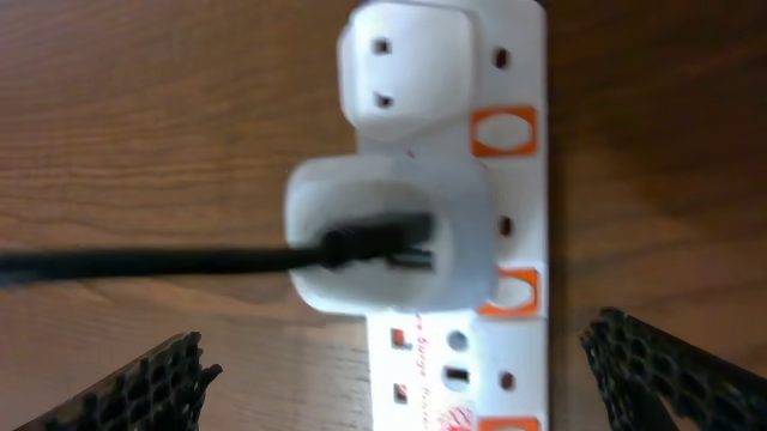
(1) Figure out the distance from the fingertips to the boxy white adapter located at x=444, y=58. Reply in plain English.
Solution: Distance from the fingertips to the boxy white adapter located at x=444, y=58: 0.094 meters.
